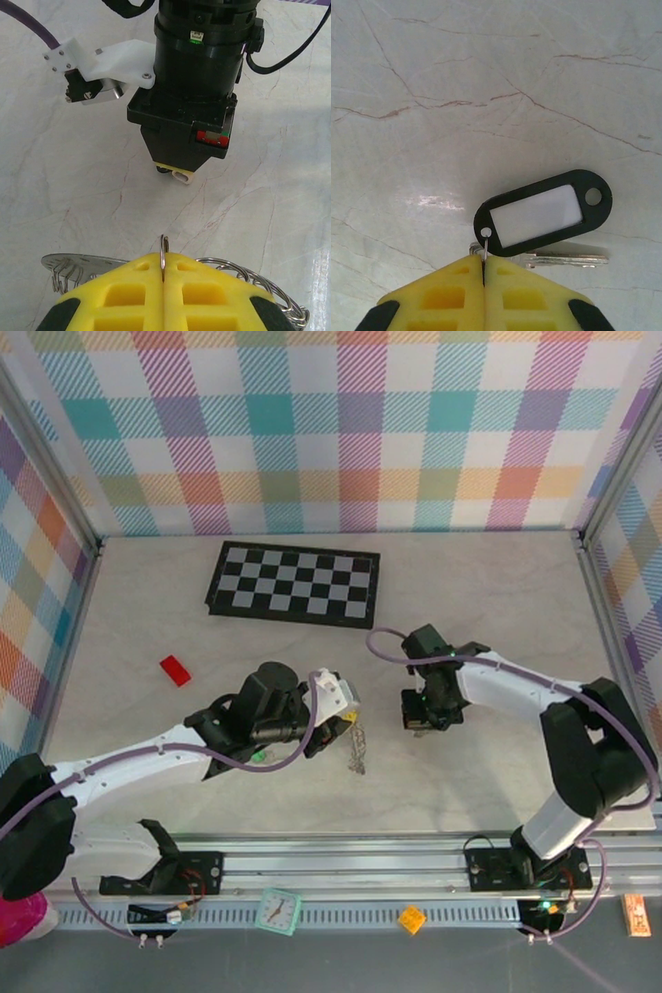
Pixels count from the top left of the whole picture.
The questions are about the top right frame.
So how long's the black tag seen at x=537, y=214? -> 52mm
